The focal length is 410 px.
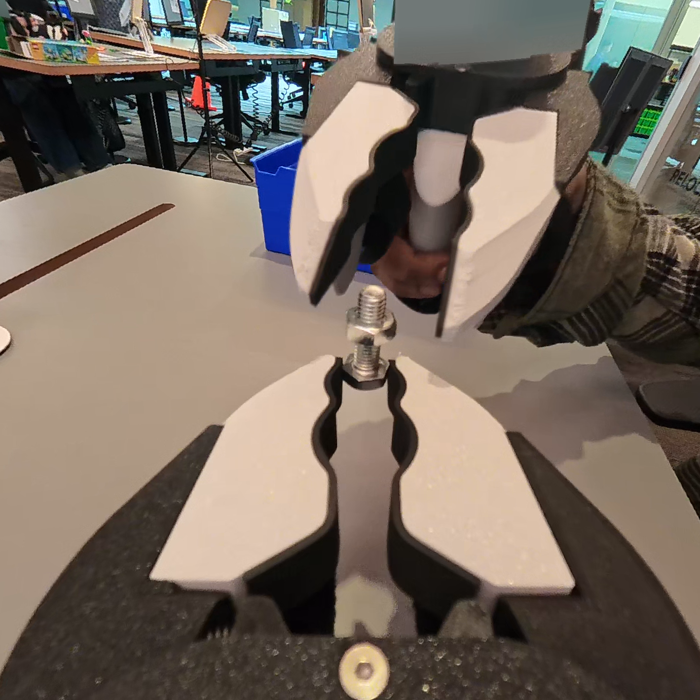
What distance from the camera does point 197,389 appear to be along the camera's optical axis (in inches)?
12.38

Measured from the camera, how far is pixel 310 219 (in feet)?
0.394

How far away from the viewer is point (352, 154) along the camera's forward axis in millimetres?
133

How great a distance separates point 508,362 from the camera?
389 millimetres

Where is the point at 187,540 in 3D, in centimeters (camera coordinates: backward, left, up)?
(-6.7, 2.7, -3.2)

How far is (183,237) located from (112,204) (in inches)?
5.74

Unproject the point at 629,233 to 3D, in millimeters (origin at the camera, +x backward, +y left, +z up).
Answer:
(-250, -172, 70)

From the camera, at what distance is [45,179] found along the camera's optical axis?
268.7cm

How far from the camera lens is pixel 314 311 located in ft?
1.399

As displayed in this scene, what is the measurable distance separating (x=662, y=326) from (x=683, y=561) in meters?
0.169

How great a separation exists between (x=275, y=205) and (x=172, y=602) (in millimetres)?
483

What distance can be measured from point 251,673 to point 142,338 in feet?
1.170

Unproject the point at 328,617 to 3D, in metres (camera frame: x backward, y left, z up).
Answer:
(-0.188, 0.010, -0.131)

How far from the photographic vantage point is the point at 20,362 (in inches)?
12.55

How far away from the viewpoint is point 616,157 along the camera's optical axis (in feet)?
15.207

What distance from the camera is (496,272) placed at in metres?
0.109
